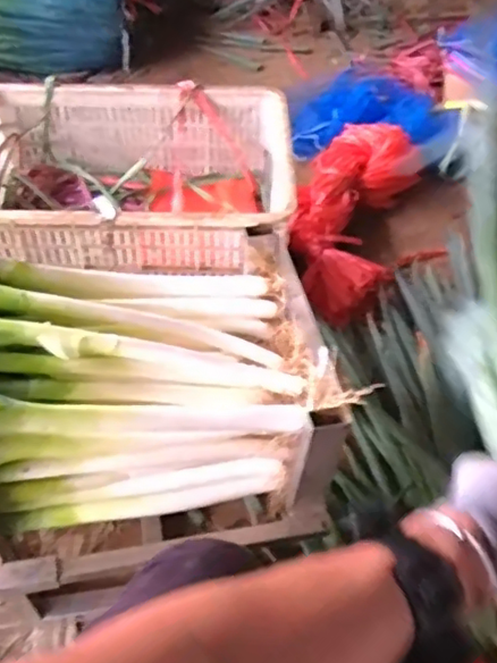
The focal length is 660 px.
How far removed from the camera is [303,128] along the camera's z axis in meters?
1.525

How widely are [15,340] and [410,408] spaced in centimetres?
60.1

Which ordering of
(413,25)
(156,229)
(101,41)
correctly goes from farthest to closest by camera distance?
1. (413,25)
2. (101,41)
3. (156,229)

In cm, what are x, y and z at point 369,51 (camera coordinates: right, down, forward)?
(32.3, -75.1, 172.8)

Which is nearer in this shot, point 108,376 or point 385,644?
point 385,644

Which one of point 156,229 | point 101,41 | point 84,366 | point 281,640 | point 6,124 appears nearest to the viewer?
point 281,640

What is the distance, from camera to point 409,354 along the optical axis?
3.421 ft

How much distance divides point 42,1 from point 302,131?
670 mm

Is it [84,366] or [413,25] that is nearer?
[84,366]

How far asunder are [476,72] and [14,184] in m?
0.953

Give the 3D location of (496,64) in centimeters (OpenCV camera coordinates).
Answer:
(49.6, -53.7, 130.3)

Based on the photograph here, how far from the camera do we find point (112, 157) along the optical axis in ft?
3.745

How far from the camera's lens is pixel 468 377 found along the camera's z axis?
1.747 feet

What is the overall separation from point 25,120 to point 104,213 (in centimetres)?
36.8

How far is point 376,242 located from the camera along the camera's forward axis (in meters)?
1.286

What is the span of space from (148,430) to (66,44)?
121.2 centimetres

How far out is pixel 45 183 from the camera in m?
1.151

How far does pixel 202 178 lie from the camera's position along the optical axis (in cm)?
119.3

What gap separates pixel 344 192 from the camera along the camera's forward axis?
4.118 ft

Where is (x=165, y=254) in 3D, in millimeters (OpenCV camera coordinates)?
(-121, -112, 940)

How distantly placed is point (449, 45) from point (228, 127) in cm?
58.7

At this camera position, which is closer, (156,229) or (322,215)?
(156,229)

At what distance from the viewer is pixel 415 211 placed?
1325 mm
